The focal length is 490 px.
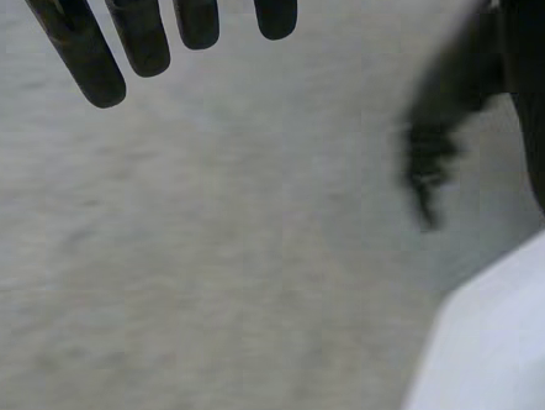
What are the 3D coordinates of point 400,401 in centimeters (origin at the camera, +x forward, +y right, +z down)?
(76.9, 20.3, 31.3)

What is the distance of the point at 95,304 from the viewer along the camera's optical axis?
0.695m

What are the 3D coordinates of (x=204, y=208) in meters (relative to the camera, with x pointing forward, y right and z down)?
(0.846, -0.119, 0.005)

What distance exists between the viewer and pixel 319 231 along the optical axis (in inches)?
35.53

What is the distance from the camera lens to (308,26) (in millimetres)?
1263

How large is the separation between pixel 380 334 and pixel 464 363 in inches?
6.38

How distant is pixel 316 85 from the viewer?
113.5 cm

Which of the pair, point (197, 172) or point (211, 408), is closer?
point (211, 408)

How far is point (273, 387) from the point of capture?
0.715m

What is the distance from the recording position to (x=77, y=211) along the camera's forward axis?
0.764 metres

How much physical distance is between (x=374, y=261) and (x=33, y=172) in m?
0.607

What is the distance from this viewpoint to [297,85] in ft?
3.650

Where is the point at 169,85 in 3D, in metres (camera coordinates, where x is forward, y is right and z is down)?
(0.983, -0.209, -0.242)

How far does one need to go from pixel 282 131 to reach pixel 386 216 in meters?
0.277

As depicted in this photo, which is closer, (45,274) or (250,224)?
(45,274)

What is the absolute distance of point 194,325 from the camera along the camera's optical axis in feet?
2.381

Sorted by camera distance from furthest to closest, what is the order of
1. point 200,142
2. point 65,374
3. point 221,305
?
point 200,142 → point 221,305 → point 65,374

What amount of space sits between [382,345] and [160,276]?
15.14 inches

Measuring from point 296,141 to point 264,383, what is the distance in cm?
49.9

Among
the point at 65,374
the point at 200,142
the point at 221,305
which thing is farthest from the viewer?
the point at 200,142

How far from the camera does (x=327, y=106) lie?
1109 mm

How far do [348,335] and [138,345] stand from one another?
335 mm
